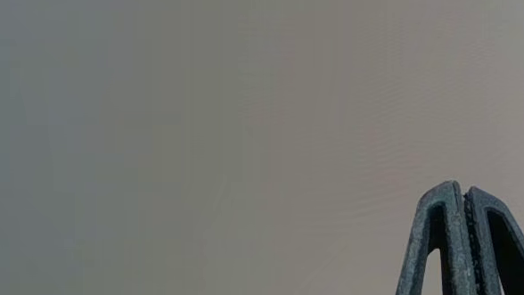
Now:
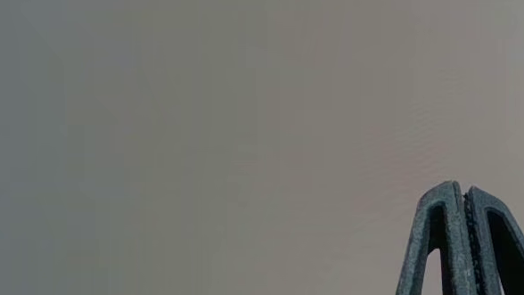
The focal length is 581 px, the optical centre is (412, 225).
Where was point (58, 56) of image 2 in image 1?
[59, 59]
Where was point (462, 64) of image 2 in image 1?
[461, 67]
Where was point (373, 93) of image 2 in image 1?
[373, 95]
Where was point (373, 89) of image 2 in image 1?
[373, 92]
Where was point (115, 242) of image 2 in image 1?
[115, 245]
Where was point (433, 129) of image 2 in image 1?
[432, 131]
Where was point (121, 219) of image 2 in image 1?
[122, 221]
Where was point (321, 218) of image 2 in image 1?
[320, 220]
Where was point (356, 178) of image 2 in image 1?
[355, 180]
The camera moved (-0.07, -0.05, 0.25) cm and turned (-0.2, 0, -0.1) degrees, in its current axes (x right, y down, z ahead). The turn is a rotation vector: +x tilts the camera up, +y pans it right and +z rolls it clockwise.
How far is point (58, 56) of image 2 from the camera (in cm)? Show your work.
Same point in image 1: (59, 59)
Lens distortion: small
With the camera's turn undone = (59, 59) rotated by (0.2, 0, 0.1) degrees = (59, 56)
Shift in x = 59 - 58 = 1 px, too small to triangulate
Depth by eye ≈ 53.9 cm
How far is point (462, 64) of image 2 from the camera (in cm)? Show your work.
Same point in image 1: (461, 67)
Lens distortion: small
With the camera's turn undone = (461, 67) rotated by (0.2, 0, 0.1) degrees = (461, 65)
Shift in x = 461 - 462 = -1 px, too small to triangulate
Depth by eye ≈ 51.7 cm
